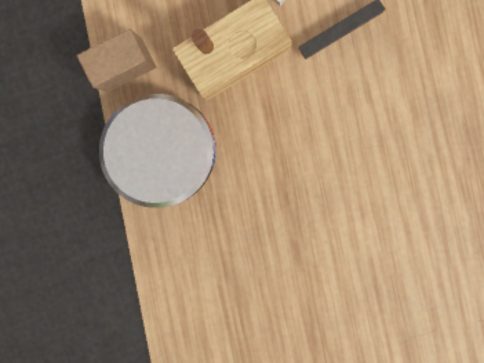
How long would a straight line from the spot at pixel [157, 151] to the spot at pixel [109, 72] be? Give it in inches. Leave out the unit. 2.7
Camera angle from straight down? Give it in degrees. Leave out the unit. 3
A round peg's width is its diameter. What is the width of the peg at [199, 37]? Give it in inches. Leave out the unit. 0.4
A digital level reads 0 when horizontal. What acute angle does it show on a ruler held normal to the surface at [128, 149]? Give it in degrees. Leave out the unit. 90
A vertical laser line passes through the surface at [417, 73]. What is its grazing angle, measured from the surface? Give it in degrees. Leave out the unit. 90
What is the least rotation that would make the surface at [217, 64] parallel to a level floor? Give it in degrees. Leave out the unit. 0
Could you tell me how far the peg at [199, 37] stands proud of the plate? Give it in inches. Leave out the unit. 2.2
